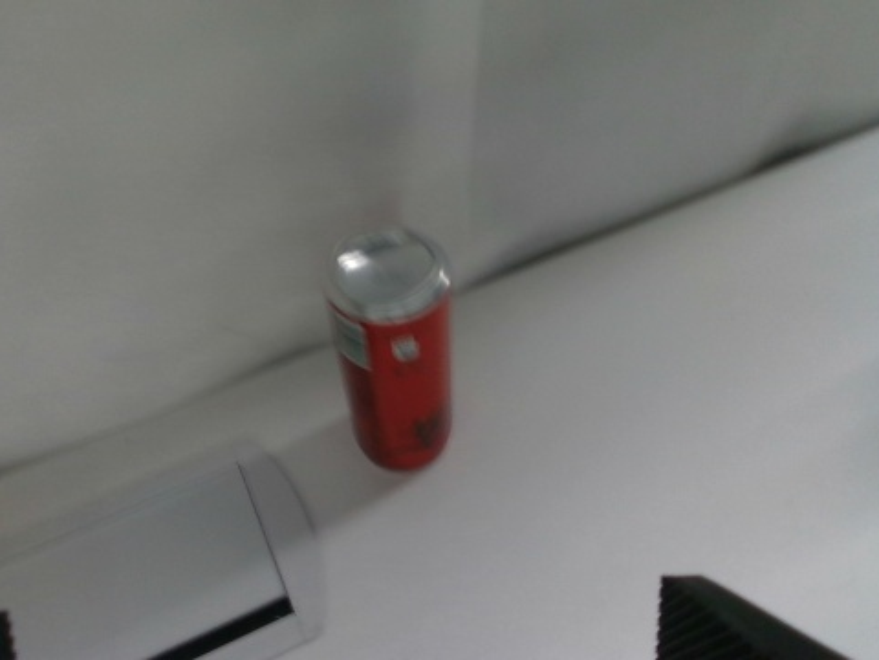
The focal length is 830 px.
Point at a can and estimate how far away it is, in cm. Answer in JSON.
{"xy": [389, 283], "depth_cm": 36.6}
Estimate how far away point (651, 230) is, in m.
0.542
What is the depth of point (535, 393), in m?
0.491
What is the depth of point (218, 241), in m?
0.405
